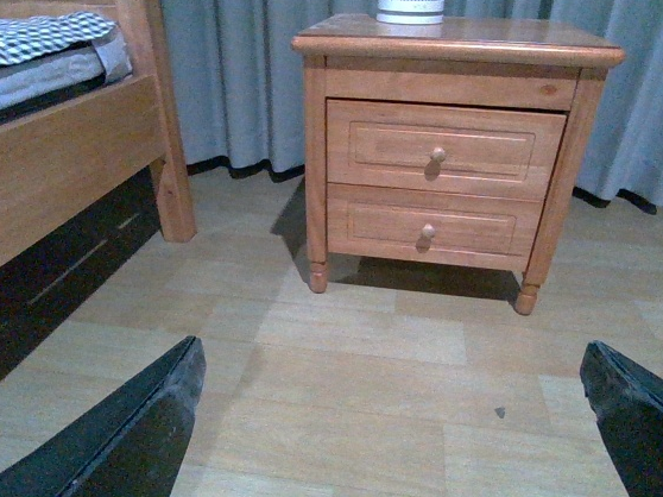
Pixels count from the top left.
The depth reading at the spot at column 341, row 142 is 763 mm.
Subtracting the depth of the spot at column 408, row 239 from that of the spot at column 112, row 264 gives 228 mm.
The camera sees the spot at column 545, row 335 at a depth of 852 mm.
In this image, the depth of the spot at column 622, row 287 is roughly 979 mm.
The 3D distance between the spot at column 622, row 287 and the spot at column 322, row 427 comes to 719 mm.
